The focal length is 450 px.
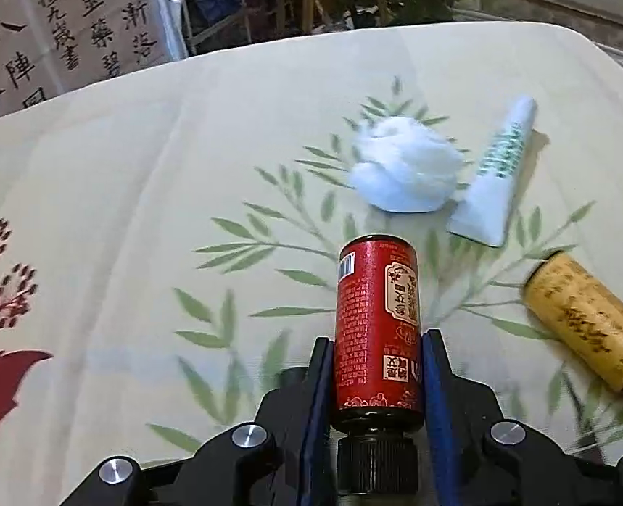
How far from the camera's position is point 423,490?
115mm

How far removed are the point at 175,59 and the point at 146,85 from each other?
890 mm

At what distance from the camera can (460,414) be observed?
0.08 meters

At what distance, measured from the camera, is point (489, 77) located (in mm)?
255

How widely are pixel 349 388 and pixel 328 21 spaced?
1.45m

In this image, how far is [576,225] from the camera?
16.7 centimetres

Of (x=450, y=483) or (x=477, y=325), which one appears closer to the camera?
(x=450, y=483)

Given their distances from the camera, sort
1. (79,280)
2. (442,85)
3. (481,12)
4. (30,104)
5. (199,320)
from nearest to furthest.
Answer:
(199,320) < (79,280) < (442,85) < (30,104) < (481,12)

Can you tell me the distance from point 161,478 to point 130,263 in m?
0.14

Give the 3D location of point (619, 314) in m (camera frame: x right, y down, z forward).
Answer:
(0.096, 0.021, 0.116)

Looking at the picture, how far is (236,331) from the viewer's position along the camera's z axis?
6.43 inches

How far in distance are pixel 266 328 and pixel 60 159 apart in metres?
0.22

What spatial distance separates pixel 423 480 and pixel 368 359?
0.159 feet

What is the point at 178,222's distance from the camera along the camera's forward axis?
0.21 m

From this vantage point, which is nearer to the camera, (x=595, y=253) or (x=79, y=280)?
(x=595, y=253)

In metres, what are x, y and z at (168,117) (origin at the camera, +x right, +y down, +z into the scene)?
(-0.098, -0.089, 0.278)

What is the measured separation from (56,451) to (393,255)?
0.475ft

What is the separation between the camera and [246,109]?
0.876ft

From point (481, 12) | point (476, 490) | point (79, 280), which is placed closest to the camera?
point (476, 490)

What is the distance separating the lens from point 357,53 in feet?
0.98

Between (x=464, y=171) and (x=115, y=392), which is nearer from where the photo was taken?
(x=115, y=392)

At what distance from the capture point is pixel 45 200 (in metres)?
0.24

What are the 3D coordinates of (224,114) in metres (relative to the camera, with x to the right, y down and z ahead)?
(-0.056, -0.086, 0.268)
